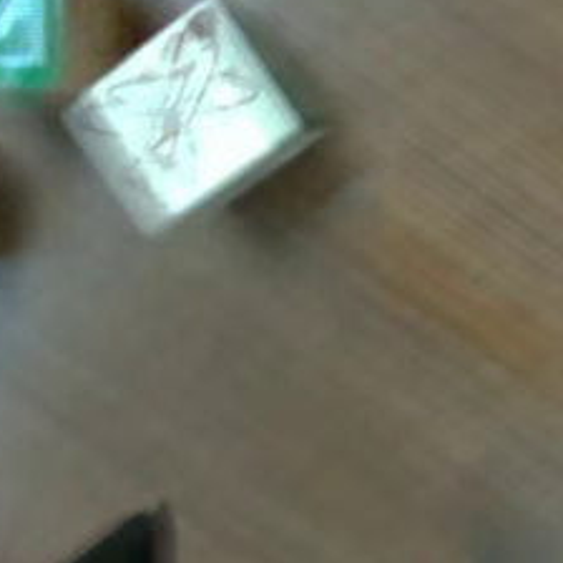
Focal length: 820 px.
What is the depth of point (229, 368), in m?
0.188
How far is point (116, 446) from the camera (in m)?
0.193
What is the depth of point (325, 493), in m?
0.190
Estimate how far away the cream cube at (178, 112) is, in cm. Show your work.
Physical size ≈ 3.1 cm
Endpoints: (136, 53), (235, 193)
Size in pixels = √((235 - 136)² + (193 - 53)²) = 171 px
Distance = focal length · physical size / size in pixels = 820 · 3.1 / 171 = 14.9 cm
